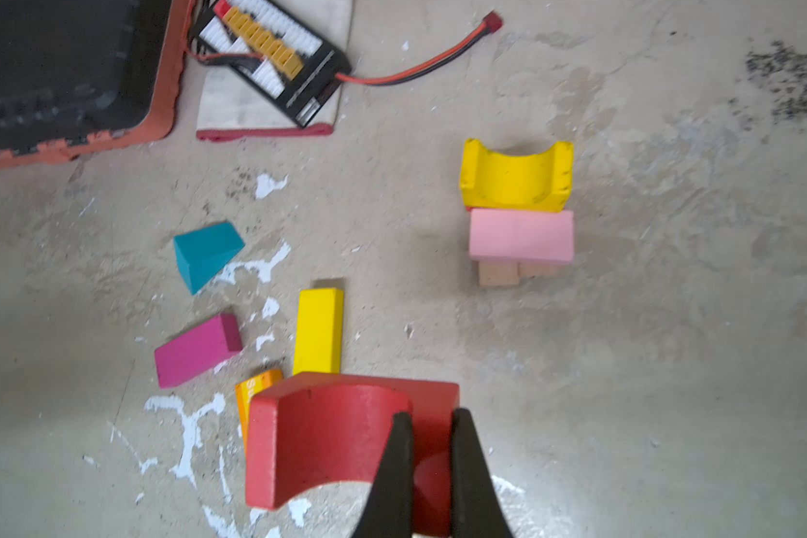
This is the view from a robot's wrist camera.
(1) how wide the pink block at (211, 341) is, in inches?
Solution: 1.2
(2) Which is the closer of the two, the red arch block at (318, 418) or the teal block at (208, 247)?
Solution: red arch block
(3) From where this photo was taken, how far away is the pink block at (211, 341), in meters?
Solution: 0.238
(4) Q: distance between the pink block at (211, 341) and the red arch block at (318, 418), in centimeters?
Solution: 18.3
